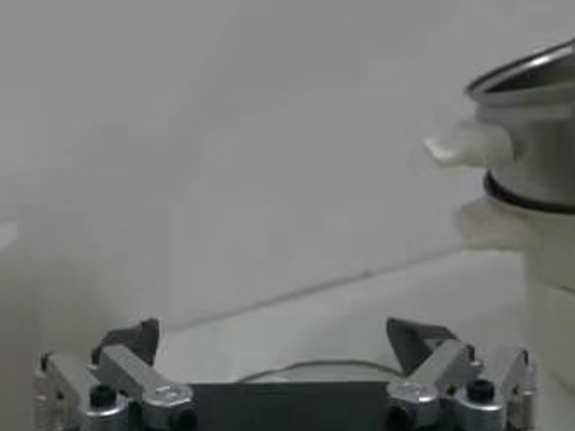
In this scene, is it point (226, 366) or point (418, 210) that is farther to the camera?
point (418, 210)

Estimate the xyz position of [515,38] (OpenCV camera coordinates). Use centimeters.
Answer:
(26.2, -20.5, 67.0)

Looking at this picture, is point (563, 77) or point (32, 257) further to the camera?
point (32, 257)

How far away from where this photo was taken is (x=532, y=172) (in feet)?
1.160

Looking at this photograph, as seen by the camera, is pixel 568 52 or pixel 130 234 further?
pixel 130 234

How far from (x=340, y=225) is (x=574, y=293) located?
38.1cm

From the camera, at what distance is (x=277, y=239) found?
736 mm

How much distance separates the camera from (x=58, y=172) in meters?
0.724

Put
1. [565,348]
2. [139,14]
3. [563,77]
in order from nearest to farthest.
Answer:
[565,348], [563,77], [139,14]

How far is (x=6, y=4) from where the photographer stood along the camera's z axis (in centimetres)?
67.5

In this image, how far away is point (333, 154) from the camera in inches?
27.87

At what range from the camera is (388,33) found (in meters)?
0.672

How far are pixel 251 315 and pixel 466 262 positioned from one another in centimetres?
26.8

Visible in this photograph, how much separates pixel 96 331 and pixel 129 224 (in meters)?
0.166

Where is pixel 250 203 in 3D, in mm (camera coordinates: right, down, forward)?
(-49, -16, 726)

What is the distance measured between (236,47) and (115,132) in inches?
7.39

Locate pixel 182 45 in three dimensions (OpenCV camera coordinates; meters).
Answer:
(-0.129, -0.207, 0.681)

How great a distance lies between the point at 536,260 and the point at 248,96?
413 mm

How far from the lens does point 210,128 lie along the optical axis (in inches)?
27.72

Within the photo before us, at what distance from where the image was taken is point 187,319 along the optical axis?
0.768 meters

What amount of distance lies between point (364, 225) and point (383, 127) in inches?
4.93

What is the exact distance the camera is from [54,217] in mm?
739

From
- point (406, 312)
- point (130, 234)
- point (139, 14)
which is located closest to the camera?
point (406, 312)
